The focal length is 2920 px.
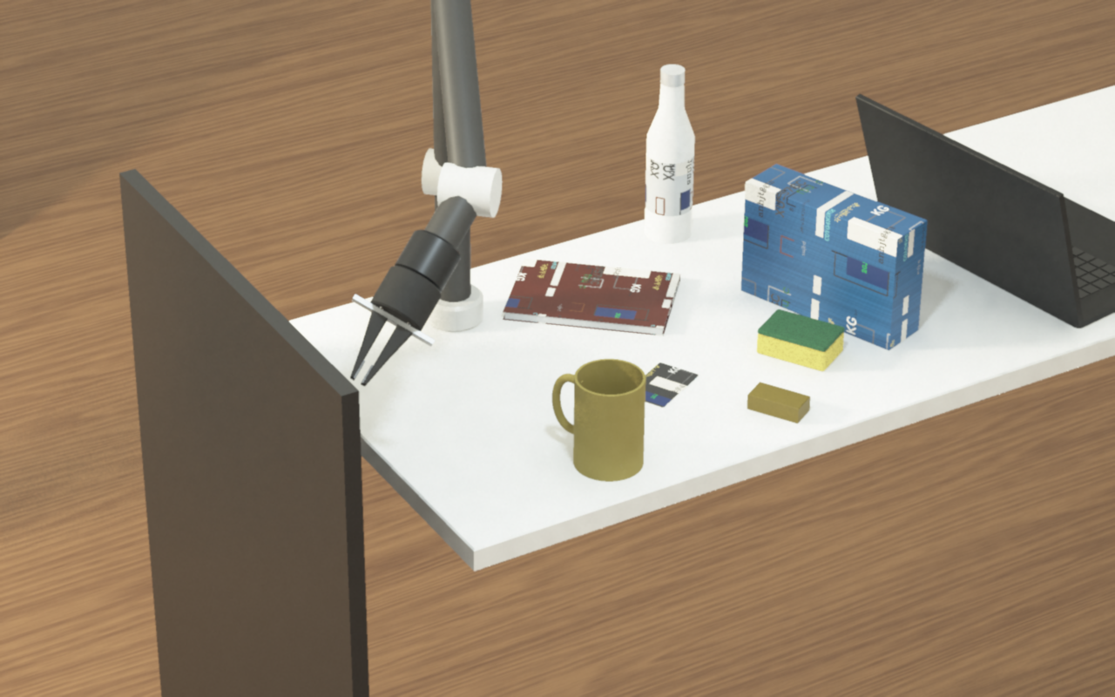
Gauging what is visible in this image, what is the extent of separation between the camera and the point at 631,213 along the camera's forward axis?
5.126 metres

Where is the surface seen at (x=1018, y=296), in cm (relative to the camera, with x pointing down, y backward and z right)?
(-6.4, -360.2, 56.9)

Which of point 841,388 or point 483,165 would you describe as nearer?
point 483,165

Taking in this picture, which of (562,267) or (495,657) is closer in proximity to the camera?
(562,267)

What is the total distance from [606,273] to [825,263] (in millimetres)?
288

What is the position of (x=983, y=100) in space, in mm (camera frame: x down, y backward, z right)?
(-468, -5515, 804)

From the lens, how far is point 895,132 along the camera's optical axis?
3.597m

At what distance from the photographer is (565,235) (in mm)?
5054

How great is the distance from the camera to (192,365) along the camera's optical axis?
10.813 feet

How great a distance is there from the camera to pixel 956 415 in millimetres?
4567

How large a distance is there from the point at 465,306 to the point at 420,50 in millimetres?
2242

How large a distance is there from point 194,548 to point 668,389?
23.33 inches

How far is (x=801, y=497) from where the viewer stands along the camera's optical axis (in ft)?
14.325

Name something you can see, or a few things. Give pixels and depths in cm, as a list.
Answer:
- card (665, 383): 342.7 cm
- box (778, 402): 335.5 cm

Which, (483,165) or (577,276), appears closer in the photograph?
(483,165)

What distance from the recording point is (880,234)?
3.430m

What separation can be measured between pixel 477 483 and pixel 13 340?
5.588 feet

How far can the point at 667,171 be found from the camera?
366.3 cm
